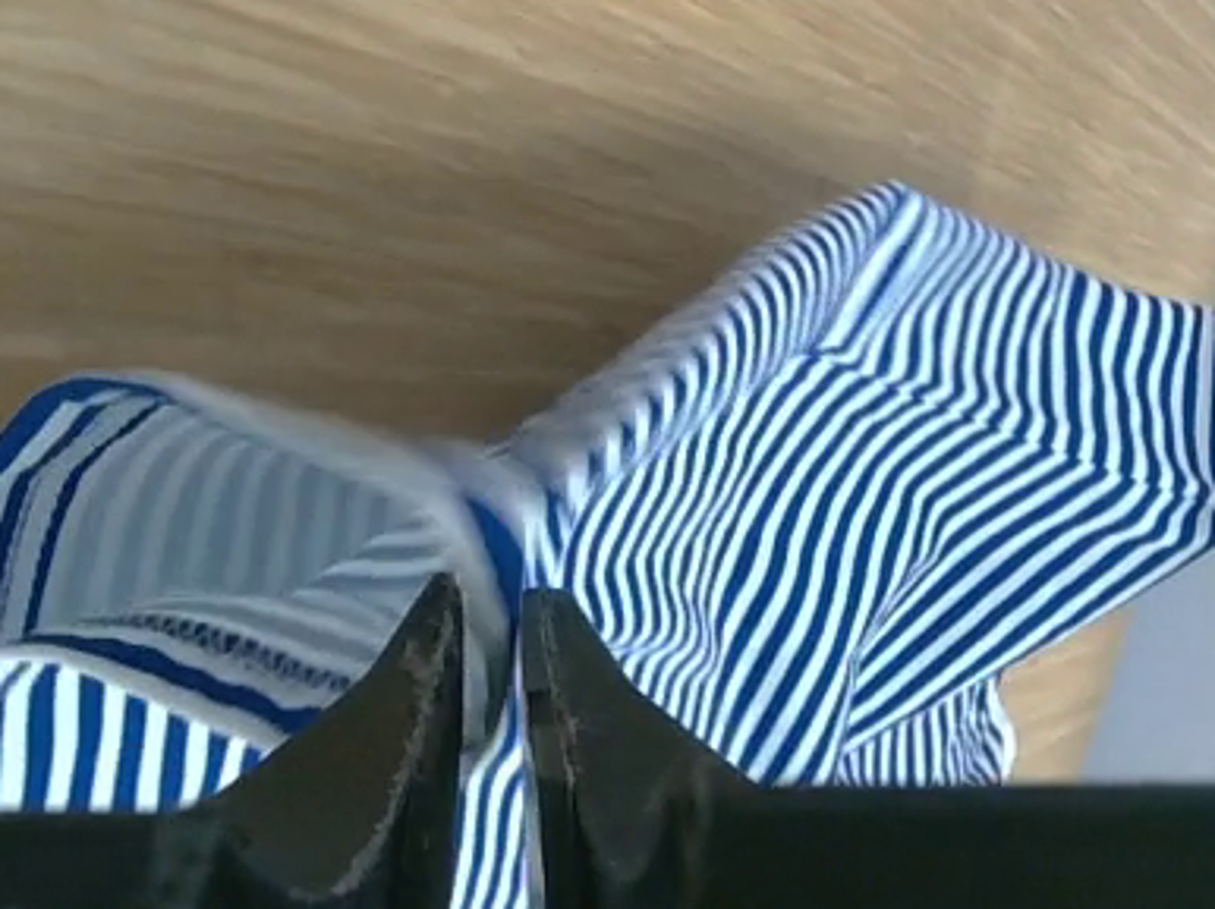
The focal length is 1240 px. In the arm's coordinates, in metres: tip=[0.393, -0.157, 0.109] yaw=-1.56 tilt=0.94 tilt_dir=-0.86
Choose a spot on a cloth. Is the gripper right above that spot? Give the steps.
Cloth: at (917, 445)
Going straight down, the gripper lands at: (114, 441)
Gap right in the picture ≈ 0.232 m
Gap up in the picture ≈ -0.050 m
Picture right, in the arm's axes = (cos(yaw), sin(yaw)) = (cos(-1.56), sin(-1.56)) = (0.011, -1.000)
Picture up, in the arm's axes = (-sin(yaw), cos(yaw)) = (1.000, 0.011)
Move = gap right × picture right + gap up × picture up = 0.232 × (0.011, -1.000) + (-0.050) × (1.000, 0.011) = (-0.047, -0.233) m
Target = tip + move = (0.393, -0.157) + (-0.047, -0.233) = (0.346, -0.390) m
Distance to move = √((-0.047)² + (-0.233)²) = 0.238 m
Lined up (within 0.02 m)? 0.238 ≥ 0.02, so no
